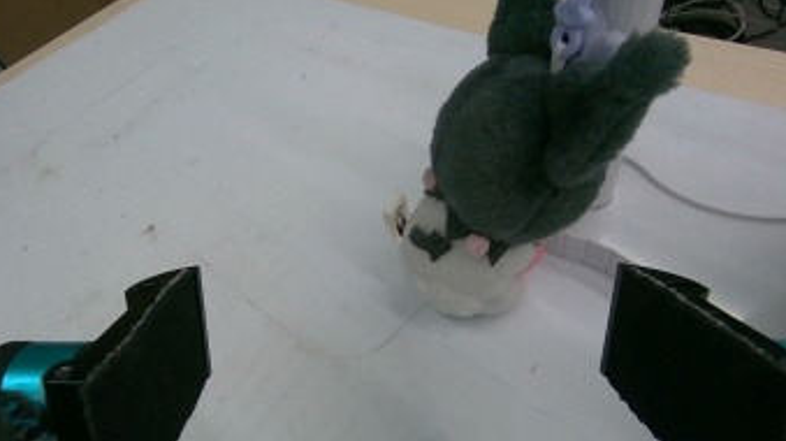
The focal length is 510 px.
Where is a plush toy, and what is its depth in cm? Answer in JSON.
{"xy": [541, 114], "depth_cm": 14.6}
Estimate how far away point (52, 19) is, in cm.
160.6
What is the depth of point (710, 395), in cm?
7.4
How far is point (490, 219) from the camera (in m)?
0.166
